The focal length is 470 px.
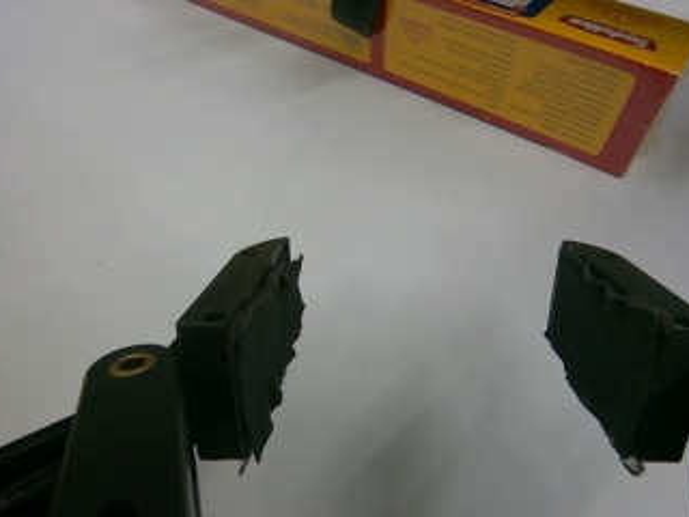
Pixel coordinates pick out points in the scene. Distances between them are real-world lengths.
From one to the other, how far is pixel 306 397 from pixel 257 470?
0.025 metres

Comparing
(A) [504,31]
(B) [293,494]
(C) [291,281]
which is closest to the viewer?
(C) [291,281]

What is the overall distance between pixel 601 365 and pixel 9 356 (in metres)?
0.178

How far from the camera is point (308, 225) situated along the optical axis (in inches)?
7.75

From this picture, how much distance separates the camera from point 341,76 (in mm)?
268

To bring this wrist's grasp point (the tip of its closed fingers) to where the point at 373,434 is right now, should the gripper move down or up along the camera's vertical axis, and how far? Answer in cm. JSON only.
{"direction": "down", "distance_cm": 4.6}

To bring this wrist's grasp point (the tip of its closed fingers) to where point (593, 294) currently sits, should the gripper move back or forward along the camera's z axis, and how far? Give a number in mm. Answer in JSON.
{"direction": "back", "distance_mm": 30}

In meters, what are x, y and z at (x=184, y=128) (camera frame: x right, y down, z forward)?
(-0.080, -0.065, 0.241)

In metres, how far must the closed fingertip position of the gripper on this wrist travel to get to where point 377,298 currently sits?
0.061

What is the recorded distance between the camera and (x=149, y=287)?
0.180 metres

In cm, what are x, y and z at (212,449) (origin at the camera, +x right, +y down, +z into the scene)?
(-2.1, 3.0, 7.5)

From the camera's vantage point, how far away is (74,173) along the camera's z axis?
22.1 cm

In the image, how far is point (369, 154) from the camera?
0.224 m

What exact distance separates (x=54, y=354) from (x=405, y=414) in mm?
119

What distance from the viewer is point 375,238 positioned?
19.1 cm

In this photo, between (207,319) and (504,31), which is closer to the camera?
(207,319)

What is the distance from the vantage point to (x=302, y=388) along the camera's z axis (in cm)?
15.2

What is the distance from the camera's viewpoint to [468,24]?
215 mm

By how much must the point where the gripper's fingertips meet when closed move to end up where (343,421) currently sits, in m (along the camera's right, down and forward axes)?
(-0.019, 0.043, 0.032)

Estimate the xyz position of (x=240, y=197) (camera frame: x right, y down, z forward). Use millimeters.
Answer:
(-45, -27, 208)

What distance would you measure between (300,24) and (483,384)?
0.233 m

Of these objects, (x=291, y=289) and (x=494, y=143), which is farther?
(x=494, y=143)

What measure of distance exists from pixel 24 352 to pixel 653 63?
0.257 meters

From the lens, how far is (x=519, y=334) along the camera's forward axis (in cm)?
16.1

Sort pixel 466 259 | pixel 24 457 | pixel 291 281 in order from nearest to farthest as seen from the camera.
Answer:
pixel 24 457 → pixel 291 281 → pixel 466 259

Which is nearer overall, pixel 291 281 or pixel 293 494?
pixel 291 281

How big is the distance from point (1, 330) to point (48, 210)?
0.059 m
